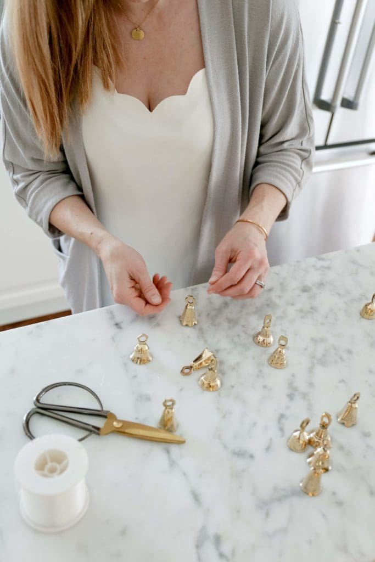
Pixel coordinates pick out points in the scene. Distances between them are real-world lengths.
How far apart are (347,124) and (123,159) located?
1246 mm

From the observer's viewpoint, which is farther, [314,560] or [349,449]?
[349,449]

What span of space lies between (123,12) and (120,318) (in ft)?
2.03

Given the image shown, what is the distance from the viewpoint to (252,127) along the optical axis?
103 cm

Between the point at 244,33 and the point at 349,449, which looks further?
the point at 244,33

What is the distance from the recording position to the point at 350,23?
166 centimetres

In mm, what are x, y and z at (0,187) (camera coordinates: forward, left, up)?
(1671, 657, 326)

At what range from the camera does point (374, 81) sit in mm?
1865

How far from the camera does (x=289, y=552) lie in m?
0.54

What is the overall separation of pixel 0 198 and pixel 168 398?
126 centimetres

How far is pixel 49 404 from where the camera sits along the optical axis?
0.67 m

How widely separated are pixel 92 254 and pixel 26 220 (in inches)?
29.6

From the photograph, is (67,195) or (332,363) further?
(67,195)

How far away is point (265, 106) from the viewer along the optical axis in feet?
3.39

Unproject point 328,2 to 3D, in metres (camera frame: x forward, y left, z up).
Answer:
(1.59, -0.47, 0.93)

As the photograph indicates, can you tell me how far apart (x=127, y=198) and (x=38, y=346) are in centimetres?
45

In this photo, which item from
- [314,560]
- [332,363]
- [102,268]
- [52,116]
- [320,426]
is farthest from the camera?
[102,268]

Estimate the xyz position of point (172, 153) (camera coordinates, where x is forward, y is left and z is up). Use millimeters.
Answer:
(1014, 33, 272)

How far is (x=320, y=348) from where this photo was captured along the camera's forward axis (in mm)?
802

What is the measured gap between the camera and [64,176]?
1.06 metres

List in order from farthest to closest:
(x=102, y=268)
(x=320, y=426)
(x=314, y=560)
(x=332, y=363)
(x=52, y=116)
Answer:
(x=102, y=268) > (x=52, y=116) > (x=332, y=363) > (x=320, y=426) > (x=314, y=560)

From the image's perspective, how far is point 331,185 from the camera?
2053 millimetres

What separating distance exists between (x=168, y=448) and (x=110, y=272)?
0.36m
